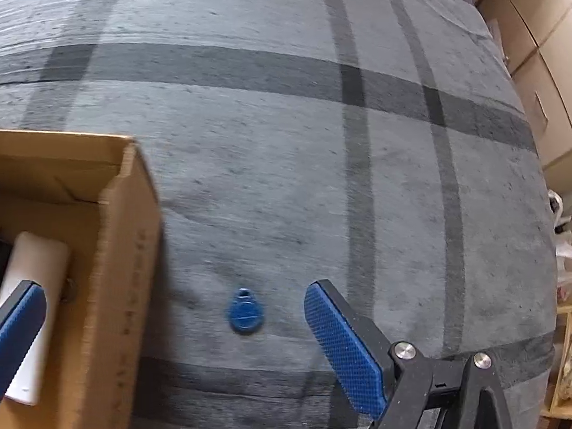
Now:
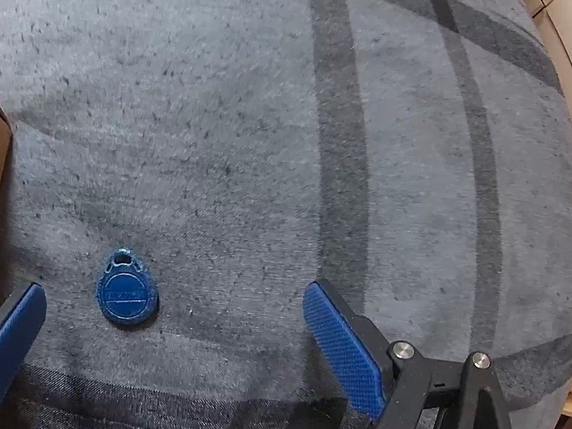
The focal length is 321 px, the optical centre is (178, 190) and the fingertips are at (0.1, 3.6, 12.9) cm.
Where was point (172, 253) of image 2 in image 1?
[271, 289]
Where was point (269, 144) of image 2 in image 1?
[321, 225]
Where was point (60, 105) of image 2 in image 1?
[196, 200]
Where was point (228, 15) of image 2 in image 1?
[295, 139]
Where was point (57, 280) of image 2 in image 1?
[202, 308]
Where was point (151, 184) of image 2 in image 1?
[258, 251]
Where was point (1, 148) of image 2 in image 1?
[157, 227]
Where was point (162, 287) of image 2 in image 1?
[266, 308]
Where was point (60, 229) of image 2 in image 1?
[203, 278]
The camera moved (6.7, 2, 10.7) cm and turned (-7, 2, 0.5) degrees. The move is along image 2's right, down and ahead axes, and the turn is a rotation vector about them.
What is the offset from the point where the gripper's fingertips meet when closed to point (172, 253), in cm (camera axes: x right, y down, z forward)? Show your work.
Match in image 1: (271, 289)
Lens distortion: too large to triangulate
Estimated depth ≈ 13.8 cm
Right of the camera = (x - centre x) × depth / focal length = (172 - 178) × 13.8 / 321 = -0.3 cm
Down from the camera = (y - centre y) × depth / focal length = (253 - 190) × 13.8 / 321 = 2.7 cm
Offset = (right, down, depth) - fingertips = (-0.3, 2.7, 13.8) - (0.1, 3.6, 12.9) = (-0.4, -0.9, 0.9) cm
Between the fingers? maybe
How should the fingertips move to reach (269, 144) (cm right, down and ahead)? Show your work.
Match in image 1: (321, 225)
Lens distortion: too large to triangulate
Estimated depth ≈ 14.6 cm
Right of the camera ≈ 4.3 cm
Down from the camera ≈ -2.2 cm
Offset = (right, down, depth) - fingertips = (4.3, -2.2, 14.6) - (0.1, 3.6, 12.9) = (4.2, -5.8, 1.7) cm
Between the fingers? no
